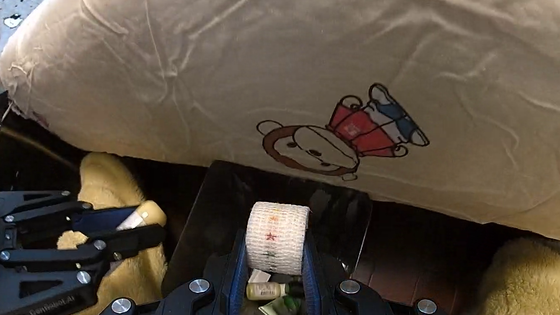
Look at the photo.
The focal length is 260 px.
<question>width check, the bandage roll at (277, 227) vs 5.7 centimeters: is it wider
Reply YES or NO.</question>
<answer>NO</answer>
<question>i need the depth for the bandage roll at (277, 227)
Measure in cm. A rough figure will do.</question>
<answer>11 centimeters</answer>
